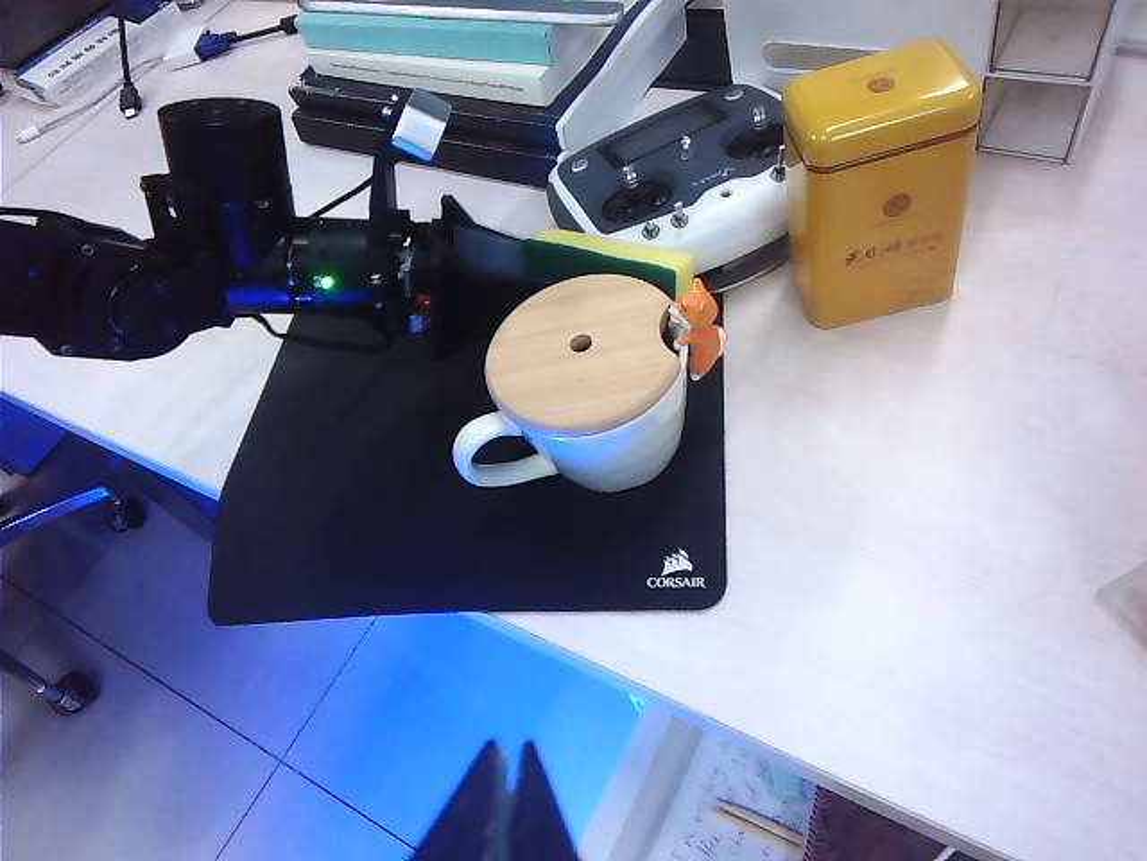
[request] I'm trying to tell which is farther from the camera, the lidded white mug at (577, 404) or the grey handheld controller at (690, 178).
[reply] The grey handheld controller, it's more distant.
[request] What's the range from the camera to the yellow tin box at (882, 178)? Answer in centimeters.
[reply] It's roughly 40.5 centimeters from the lens.
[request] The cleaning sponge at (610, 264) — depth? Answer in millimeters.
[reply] Depth: 459 millimeters.
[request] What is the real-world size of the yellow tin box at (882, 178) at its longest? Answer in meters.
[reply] Looks like 0.143 meters.
